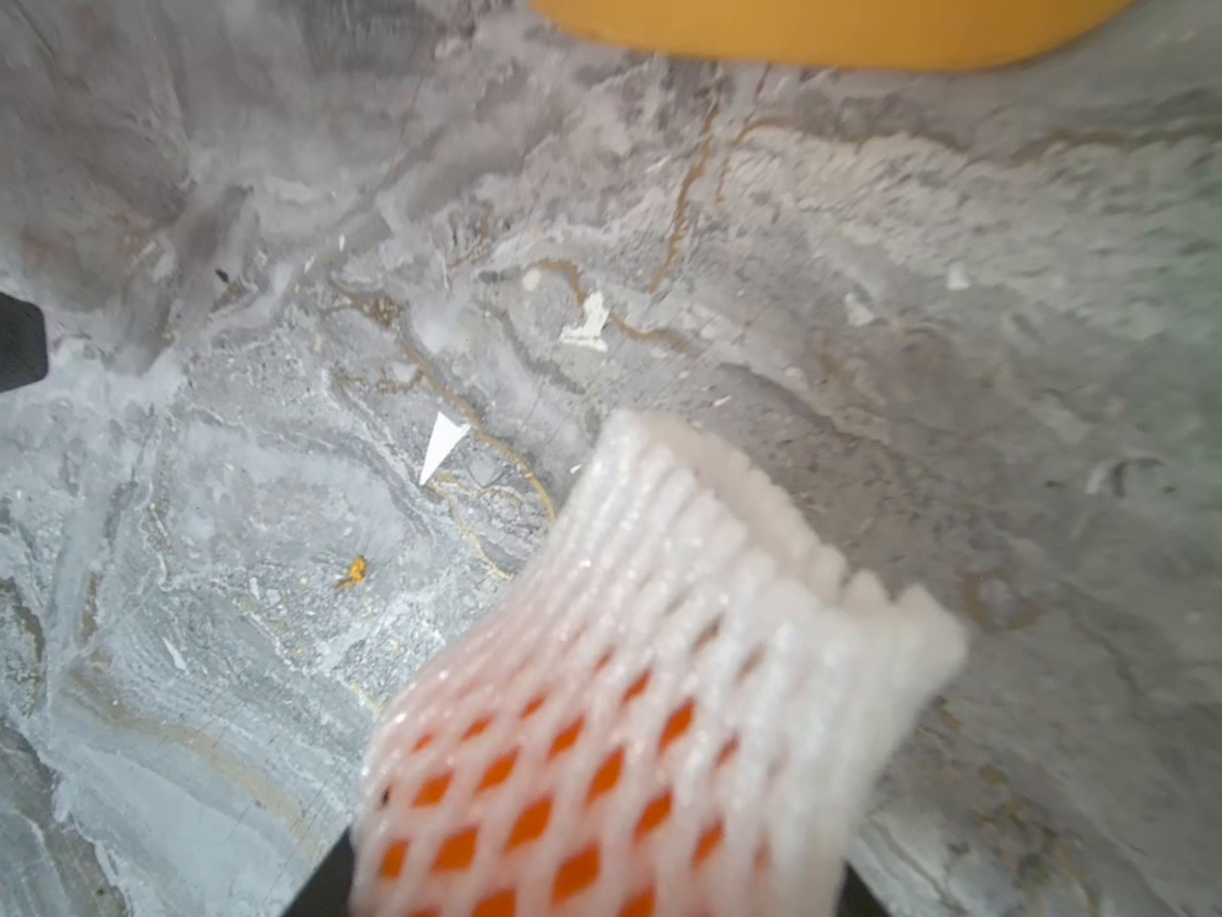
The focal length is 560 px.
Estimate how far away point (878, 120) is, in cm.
11.9
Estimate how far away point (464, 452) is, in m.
0.148
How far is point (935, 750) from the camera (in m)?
0.118
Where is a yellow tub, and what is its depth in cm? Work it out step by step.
Position in the image: (867, 31)
Edge pixels: (573, 32), (1084, 32)
Size in the image = 1084 - 573 = 511 px
Physical size ≈ 10.5 cm
Depth = focal length × physical size / size in the image = 560 × 10.5 / 511 = 11.5 cm
